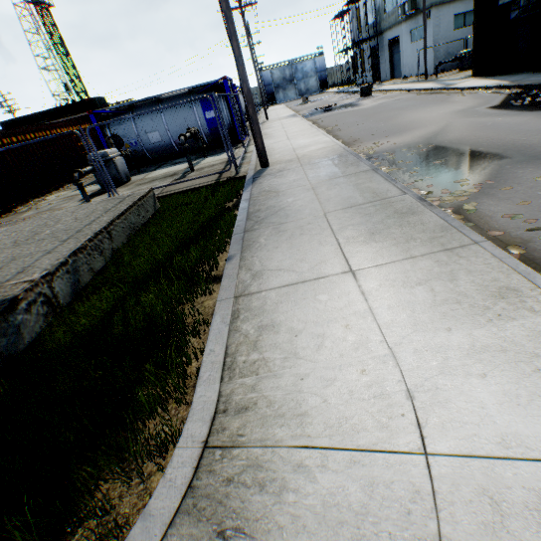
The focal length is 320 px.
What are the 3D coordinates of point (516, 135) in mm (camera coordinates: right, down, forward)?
(5554, -3039, 6740)

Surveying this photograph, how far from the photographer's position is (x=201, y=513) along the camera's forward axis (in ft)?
5.89

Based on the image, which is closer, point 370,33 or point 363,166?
point 363,166

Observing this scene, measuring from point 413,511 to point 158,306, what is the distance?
10.2 feet

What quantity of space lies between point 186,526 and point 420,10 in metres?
35.4

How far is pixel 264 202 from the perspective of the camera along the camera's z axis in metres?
6.32

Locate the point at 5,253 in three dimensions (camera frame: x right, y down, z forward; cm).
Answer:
(-451, -31, 569)

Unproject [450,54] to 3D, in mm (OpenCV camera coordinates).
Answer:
(15058, -18130, 25031)

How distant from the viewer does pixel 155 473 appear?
226 cm

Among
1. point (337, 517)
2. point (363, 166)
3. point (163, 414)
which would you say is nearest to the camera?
point (337, 517)

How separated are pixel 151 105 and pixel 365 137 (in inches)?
432

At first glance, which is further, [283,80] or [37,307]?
[283,80]

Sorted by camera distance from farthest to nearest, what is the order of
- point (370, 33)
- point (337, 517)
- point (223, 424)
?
1. point (370, 33)
2. point (223, 424)
3. point (337, 517)

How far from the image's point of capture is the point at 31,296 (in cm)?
398

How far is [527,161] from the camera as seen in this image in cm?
532

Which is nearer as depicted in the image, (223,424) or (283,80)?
(223,424)

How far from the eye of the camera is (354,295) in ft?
9.96

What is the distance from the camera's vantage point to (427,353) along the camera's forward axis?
2.26m

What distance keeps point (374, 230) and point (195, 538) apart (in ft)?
11.5

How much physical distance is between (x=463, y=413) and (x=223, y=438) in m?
1.48

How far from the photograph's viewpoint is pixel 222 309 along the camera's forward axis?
3416 mm

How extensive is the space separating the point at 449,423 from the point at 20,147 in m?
18.3

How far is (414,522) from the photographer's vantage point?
4.91 feet
